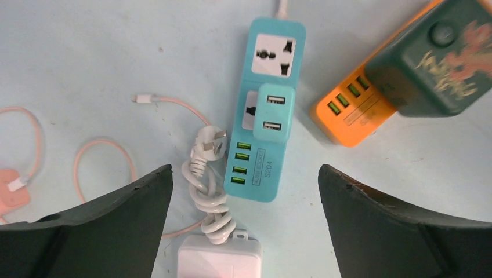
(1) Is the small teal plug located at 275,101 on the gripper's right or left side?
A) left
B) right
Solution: B
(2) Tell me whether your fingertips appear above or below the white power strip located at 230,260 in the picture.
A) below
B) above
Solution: B
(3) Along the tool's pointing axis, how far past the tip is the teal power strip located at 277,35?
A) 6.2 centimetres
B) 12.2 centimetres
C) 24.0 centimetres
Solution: B
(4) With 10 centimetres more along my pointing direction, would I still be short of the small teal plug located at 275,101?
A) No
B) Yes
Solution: A
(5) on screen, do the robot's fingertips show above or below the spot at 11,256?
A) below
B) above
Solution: B
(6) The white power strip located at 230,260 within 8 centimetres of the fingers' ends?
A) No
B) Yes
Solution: A
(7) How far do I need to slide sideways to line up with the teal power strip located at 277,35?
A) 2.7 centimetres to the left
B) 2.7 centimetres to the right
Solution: B
